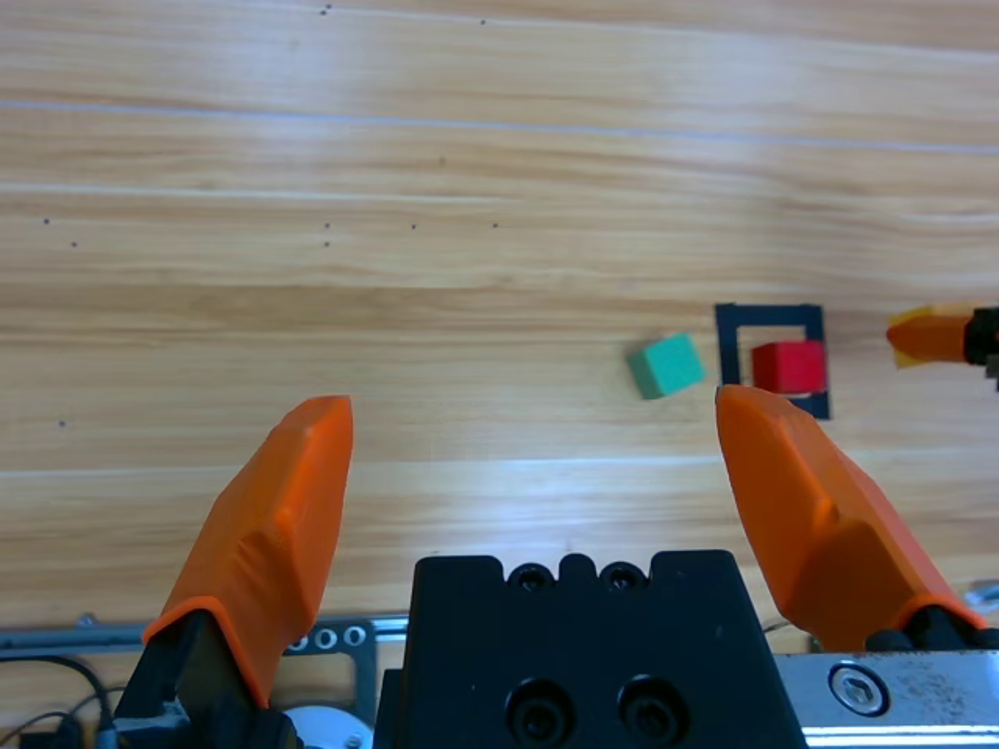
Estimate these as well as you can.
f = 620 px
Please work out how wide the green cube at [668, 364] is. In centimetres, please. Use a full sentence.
The physical width of the green cube at [668, 364] comes out to 5.4 centimetres.

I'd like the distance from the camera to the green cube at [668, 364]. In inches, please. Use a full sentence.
In this image, the depth of the green cube at [668, 364] is roughly 18.6 inches.

